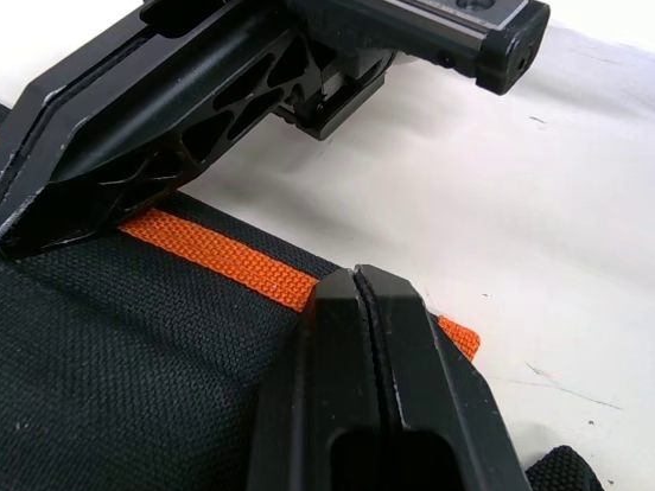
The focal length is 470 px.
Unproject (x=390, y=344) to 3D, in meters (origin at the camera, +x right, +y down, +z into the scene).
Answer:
(0.009, 0.014, 0.067)

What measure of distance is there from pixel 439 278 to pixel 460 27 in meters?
0.060

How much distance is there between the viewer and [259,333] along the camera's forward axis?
0.092 m

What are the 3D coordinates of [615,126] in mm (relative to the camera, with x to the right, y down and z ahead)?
(108, -45, 175)

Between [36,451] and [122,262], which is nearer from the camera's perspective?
[36,451]

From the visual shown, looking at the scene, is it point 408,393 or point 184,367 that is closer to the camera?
point 408,393

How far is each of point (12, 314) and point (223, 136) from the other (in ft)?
0.177

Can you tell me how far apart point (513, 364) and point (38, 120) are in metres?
0.112

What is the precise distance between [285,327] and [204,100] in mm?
48

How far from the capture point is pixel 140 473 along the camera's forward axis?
0.233ft

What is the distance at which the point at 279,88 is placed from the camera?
4.23 inches

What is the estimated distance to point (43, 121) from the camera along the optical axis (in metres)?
0.085

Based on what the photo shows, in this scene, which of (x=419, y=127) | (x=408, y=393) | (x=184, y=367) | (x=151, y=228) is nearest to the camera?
(x=408, y=393)

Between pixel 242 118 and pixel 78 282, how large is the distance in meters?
0.050

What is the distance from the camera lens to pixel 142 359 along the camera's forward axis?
0.081 metres

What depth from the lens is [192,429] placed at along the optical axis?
0.076 m

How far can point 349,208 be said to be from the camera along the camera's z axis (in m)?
0.129

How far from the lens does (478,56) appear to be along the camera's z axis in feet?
0.272

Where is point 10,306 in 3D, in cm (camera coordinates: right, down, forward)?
(-5.7, 1.1, 8.2)

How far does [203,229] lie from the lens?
0.341 feet

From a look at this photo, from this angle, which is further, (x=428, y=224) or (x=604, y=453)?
(x=428, y=224)

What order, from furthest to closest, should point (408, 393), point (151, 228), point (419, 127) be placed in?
point (419, 127)
point (151, 228)
point (408, 393)

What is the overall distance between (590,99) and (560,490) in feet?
0.510
